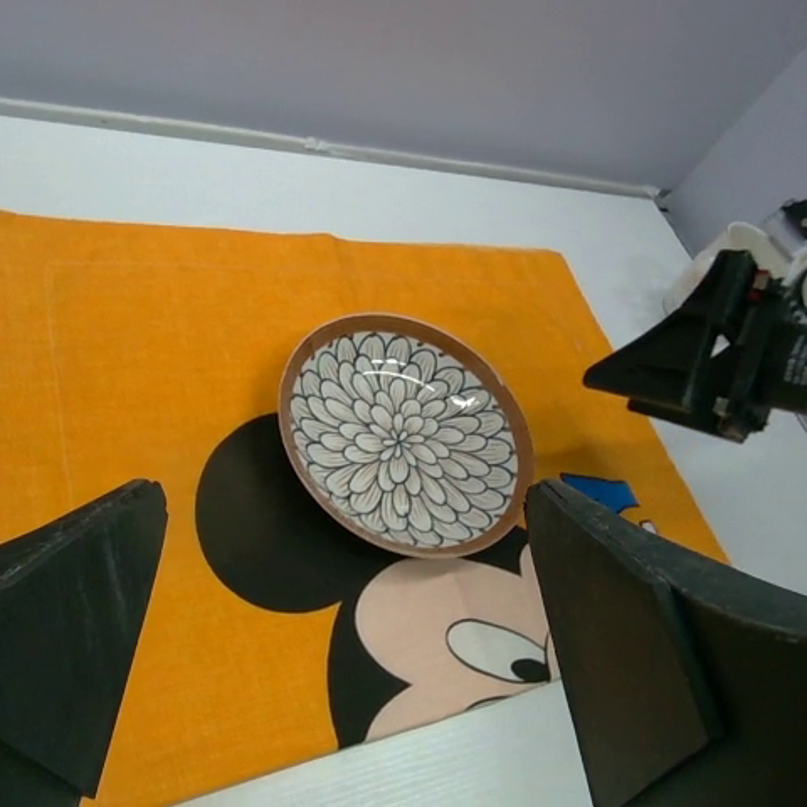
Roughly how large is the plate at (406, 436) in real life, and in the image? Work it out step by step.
True span: about 20.3 cm
Edges: (307, 337), (503, 534)
Span in pixels = sqrt((503 - 307)^2 + (534 - 337)^2) = 278 px
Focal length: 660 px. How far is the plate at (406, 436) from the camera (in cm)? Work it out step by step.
Depth = focal length * true span / span in pixels = 660 * 20.3 / 278 = 48.2 cm
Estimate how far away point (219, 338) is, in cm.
50.2
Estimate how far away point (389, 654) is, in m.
0.422
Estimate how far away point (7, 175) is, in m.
0.515
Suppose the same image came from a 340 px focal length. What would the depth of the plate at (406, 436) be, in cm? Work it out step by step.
Depth = focal length * true span / span in pixels = 340 * 20.3 / 278 = 24.8 cm
